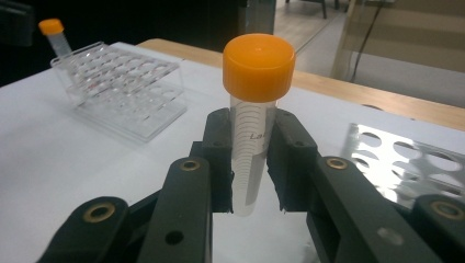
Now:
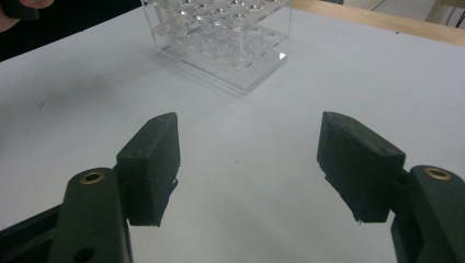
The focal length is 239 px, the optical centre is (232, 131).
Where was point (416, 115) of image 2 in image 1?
hidden
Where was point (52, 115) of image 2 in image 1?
out of view
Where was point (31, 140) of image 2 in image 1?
out of view
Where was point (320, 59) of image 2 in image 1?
[214, 107]
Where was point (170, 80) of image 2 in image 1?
[82, 133]
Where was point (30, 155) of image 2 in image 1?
out of view
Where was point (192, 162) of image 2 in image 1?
hidden
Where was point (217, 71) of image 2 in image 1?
[125, 123]
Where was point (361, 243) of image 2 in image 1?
[217, 253]
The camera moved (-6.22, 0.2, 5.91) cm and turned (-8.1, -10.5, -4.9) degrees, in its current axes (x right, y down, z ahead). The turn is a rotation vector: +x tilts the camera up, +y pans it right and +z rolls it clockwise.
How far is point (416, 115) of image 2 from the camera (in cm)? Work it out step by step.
Match in image 1: hidden, so can't triangulate
Depth by eye ≈ 21.2 cm
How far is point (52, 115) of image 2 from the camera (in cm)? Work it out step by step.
Match in image 1: out of view, so can't triangulate
Depth by eye ≈ 25.0 cm
